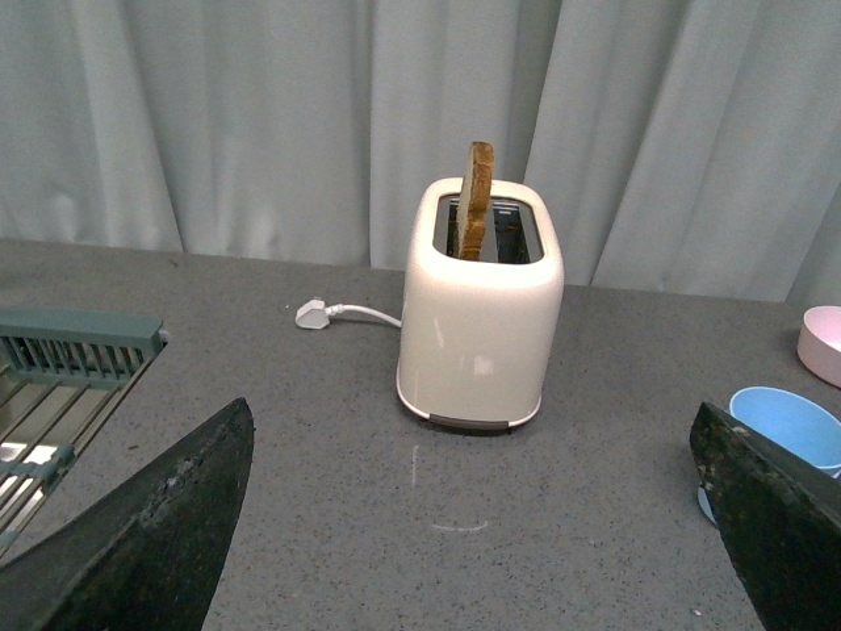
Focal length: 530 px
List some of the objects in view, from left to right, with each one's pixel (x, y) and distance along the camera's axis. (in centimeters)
green dish rack: [65, 372]; 60.0 cm
bread slice: [473, 205]; 39.5 cm
white toaster: [476, 337]; 41.8 cm
blue cup: [804, 429]; 40.4 cm

